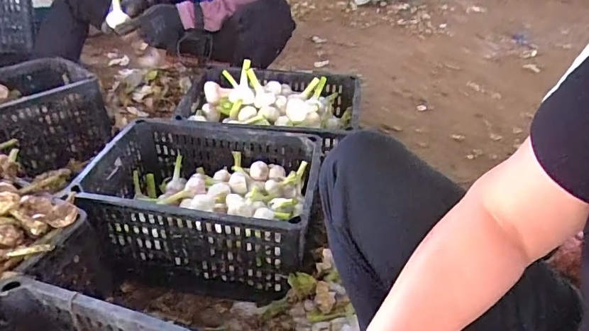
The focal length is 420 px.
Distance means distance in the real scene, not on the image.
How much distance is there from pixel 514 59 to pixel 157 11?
5.826 ft

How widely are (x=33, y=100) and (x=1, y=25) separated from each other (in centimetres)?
51.9

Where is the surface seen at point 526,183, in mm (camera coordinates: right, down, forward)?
(176, 14, 322)

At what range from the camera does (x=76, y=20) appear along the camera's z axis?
1472 millimetres

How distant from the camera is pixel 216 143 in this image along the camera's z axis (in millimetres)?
1011

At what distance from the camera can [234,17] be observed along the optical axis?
1.275 metres

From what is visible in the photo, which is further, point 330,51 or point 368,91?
point 330,51

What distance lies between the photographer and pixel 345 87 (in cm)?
128.1

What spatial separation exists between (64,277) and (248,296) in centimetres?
33.8

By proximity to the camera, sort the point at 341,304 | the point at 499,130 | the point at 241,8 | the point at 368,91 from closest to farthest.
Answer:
the point at 341,304 < the point at 241,8 < the point at 499,130 < the point at 368,91

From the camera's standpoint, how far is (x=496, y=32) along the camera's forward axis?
2.461m

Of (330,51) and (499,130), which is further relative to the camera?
(330,51)

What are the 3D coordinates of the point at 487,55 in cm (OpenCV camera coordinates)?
(98.5, -56.1, 217.0)

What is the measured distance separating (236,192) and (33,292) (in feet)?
1.366

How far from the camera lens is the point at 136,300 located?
2.746 feet

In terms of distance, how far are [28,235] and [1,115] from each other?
55.6 centimetres

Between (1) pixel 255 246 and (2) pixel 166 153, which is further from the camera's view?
(2) pixel 166 153

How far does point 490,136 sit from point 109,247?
1.232 meters

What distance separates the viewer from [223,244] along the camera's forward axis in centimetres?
79.1

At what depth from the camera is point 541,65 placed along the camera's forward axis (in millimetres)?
2049

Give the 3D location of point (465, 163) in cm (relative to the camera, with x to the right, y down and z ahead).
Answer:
(54.4, -0.6, 134.7)

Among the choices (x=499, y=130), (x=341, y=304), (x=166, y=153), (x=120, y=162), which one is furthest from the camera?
(x=499, y=130)

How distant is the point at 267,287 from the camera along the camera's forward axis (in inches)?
33.08
